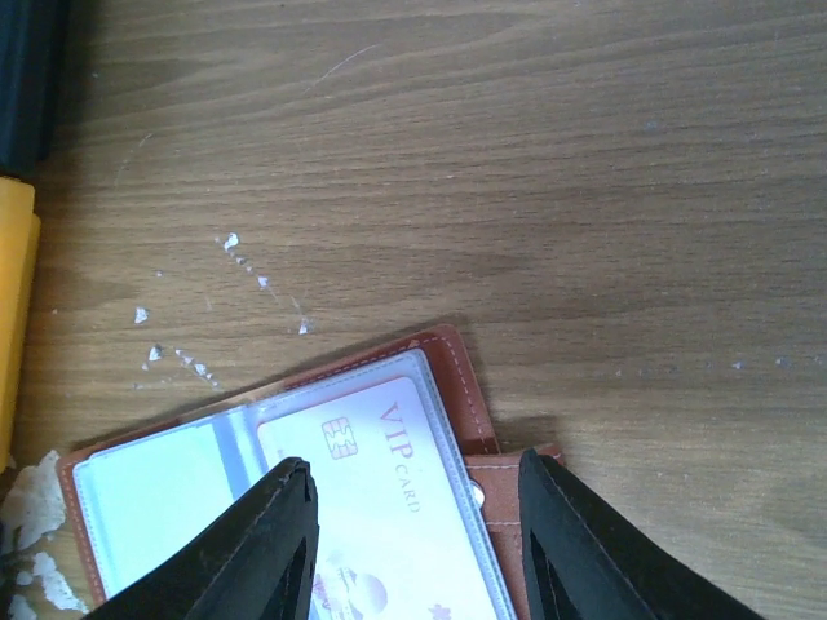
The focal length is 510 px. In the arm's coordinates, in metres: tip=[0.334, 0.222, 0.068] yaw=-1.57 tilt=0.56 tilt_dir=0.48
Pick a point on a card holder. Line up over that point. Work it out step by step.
Card holder: pixel (492, 468)
Spot straight below the gripper: (465, 435)
Error right in the picture ≈ 0.008 m
Error up in the picture ≈ -0.009 m
Picture right, in the arm's axes = (cos(yaw), sin(yaw)) = (cos(-1.57), sin(-1.57)) = (0.001, -1.000)
Picture up, in the arm's axes = (-sin(yaw), cos(yaw)) = (1.000, 0.001)
Move = error right × picture right + error up × picture up = 0.008 × (0.001, -1.000) + (-0.009) × (1.000, 0.001) = (-0.009, -0.008) m
New position = tip + move = (0.334, 0.222) + (-0.009, -0.008) = (0.325, 0.214) m
Length of the move = √((-0.009)² + (-0.008)²) = 0.012 m
Lined up already (within 0.02 m)? 0.012 < 0.02, so yes
